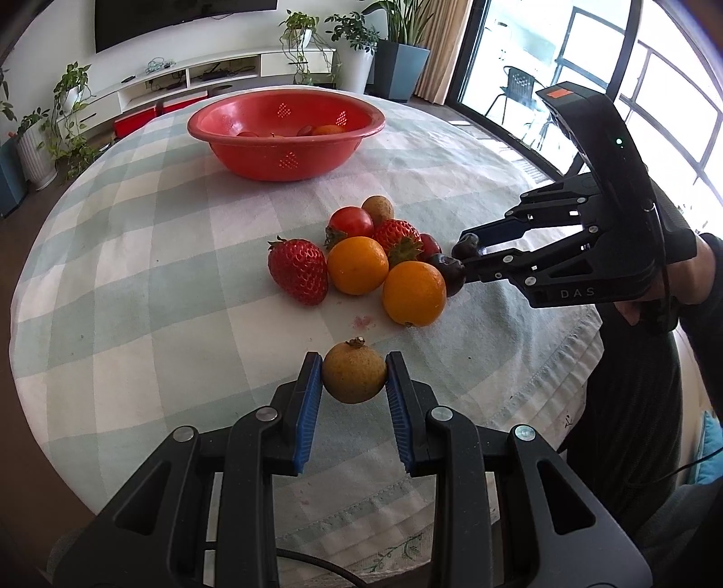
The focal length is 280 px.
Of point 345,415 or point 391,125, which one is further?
point 391,125

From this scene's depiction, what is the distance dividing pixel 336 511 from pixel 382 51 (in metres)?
2.467

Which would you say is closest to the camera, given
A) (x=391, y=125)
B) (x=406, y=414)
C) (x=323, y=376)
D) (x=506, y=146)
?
(x=406, y=414)

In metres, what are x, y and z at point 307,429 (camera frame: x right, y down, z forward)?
(-0.014, 0.044, 0.080)

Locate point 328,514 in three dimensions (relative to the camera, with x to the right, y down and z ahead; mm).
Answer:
(-11, 102, 96)

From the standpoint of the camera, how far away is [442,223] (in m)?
0.239

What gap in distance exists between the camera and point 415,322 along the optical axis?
15.2 cm

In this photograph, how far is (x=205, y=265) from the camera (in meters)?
0.174

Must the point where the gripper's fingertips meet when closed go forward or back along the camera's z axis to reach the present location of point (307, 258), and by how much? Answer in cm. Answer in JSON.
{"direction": "forward", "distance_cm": 2.5}

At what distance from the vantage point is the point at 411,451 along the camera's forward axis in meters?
0.068

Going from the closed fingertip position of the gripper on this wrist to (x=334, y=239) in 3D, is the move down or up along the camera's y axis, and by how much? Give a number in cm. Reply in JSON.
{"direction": "up", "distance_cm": 6.8}

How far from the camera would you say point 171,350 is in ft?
0.443

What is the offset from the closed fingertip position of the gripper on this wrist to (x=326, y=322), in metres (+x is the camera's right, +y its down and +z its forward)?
(-0.015, -0.016, 0.033)

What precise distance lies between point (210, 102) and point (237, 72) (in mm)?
1681

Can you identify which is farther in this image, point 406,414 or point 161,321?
point 161,321

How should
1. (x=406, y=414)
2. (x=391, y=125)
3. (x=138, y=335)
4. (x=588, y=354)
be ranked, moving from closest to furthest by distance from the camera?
(x=406, y=414) < (x=138, y=335) < (x=588, y=354) < (x=391, y=125)

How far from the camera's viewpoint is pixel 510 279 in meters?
0.153

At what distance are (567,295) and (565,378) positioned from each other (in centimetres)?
8.0

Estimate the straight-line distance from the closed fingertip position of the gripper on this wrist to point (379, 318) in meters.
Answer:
0.046

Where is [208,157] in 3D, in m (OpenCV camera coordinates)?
(-0.162, -0.149, 0.259)

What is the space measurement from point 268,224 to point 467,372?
17.6 centimetres

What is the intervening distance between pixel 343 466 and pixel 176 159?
0.342 m

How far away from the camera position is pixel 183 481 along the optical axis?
0.046 metres

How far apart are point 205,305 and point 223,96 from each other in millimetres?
504

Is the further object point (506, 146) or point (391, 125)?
point (506, 146)

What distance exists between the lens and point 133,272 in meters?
0.159

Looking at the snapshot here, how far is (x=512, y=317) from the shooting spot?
18.0 centimetres
